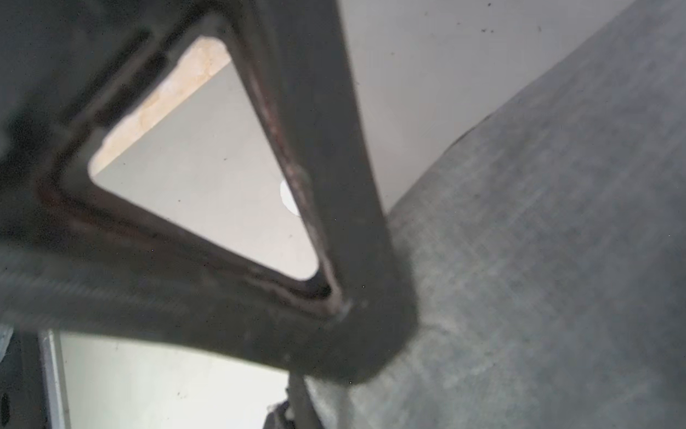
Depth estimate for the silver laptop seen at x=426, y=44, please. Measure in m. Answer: 0.174 m
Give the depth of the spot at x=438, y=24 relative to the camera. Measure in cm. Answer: 17.6 cm
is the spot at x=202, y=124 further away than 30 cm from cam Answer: no
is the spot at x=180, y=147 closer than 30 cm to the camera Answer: yes
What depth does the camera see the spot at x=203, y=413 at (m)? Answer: 0.144 m
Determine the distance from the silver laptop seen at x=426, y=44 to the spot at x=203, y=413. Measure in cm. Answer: 17.7 cm
